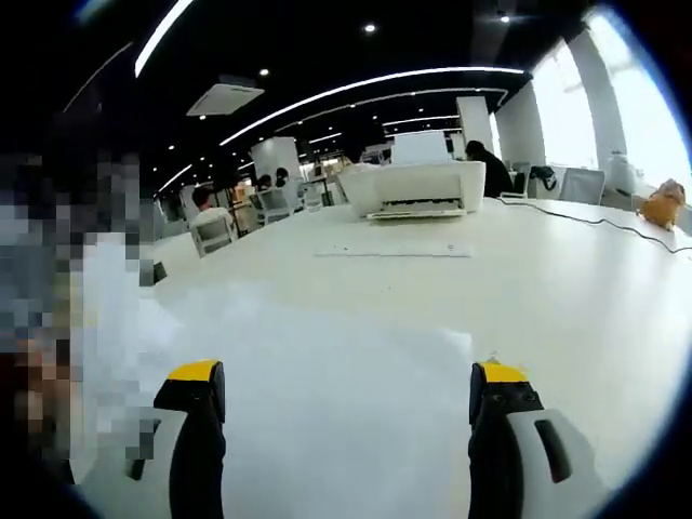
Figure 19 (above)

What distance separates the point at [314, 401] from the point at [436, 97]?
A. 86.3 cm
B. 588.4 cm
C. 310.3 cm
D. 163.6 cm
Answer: B
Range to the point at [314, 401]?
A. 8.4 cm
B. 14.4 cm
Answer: B
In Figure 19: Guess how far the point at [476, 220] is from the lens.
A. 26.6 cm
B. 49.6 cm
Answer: B
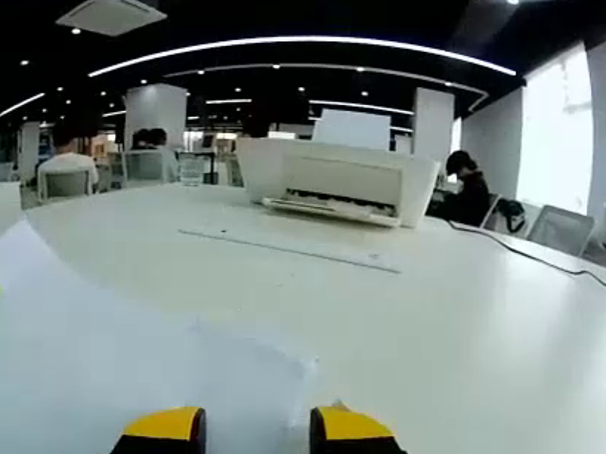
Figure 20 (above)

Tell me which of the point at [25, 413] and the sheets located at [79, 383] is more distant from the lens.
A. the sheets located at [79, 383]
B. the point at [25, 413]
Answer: A
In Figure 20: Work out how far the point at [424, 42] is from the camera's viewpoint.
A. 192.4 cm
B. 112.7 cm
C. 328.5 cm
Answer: C
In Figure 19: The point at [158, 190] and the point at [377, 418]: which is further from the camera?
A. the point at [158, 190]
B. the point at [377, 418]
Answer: A
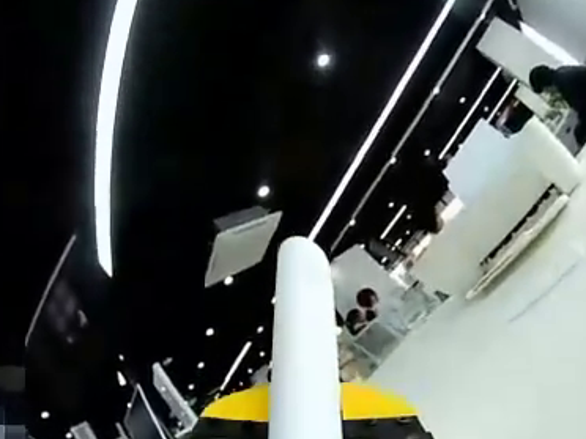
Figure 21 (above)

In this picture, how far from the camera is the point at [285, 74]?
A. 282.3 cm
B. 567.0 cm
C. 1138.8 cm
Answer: A
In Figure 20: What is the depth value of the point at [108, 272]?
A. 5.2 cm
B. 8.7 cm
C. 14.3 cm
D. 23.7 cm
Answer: D
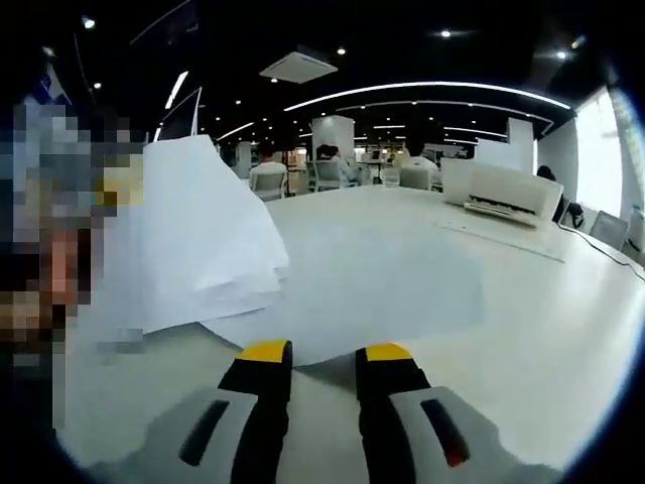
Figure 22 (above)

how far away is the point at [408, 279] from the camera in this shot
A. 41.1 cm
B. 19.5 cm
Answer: B
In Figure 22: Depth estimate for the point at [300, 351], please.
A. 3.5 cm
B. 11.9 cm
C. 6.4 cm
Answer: B
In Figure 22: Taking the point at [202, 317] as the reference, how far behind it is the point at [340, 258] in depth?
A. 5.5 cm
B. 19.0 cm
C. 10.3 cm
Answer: C
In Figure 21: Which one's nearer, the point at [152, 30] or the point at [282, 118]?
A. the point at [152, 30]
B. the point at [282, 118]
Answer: A
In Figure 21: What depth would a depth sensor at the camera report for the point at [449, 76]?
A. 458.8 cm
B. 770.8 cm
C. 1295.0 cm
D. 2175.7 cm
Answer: A
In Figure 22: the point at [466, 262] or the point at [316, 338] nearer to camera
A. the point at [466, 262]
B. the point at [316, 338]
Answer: B
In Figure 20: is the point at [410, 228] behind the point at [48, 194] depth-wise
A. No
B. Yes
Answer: A
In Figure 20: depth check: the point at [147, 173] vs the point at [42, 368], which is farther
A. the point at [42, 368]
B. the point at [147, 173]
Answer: B
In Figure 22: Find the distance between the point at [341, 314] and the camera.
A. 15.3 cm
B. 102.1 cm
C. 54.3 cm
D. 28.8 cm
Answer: A
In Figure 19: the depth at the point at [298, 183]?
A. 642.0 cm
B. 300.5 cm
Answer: B
